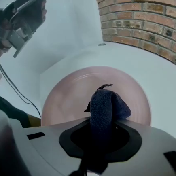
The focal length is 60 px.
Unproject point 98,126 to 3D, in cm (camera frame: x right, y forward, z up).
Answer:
(1.3, 7.4, -5.2)

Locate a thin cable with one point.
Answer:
(14, 88)

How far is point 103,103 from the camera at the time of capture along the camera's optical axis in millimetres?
84

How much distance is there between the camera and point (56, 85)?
0.20 metres

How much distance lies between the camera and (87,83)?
199mm

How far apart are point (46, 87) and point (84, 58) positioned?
0.24 metres

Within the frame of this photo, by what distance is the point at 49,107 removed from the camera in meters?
0.17

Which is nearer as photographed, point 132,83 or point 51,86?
point 132,83

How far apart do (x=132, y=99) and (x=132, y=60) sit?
0.21 m

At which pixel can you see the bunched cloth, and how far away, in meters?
(105, 105), 0.083 meters

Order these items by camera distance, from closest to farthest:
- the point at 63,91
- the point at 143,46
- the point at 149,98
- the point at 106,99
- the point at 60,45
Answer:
the point at 106,99
the point at 149,98
the point at 63,91
the point at 143,46
the point at 60,45

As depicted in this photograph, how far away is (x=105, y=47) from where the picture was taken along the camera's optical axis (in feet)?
1.20

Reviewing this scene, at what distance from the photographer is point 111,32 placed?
14.55 inches

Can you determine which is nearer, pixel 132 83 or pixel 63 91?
pixel 132 83

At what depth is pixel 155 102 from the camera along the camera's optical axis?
99mm

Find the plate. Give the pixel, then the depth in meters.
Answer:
(133,92), 0.124 meters

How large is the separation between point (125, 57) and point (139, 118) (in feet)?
0.87

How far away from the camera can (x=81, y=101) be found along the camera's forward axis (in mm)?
172

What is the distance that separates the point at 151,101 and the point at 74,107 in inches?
8.09

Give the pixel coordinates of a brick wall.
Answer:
(159,20)

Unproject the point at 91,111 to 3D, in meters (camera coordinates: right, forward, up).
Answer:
(0.005, 0.087, -0.034)
